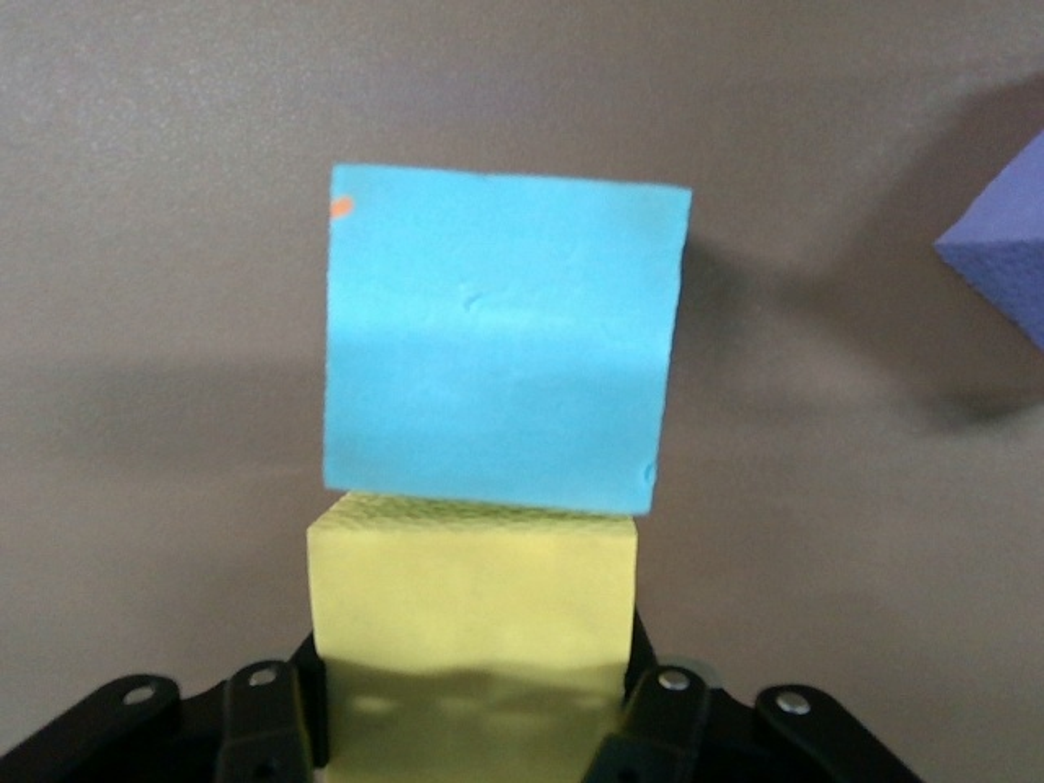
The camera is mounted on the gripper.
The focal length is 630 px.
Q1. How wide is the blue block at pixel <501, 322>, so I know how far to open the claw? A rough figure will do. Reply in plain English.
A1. Probably around 6 cm.

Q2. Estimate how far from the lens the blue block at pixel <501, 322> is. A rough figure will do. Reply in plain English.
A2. 11 cm from the camera.

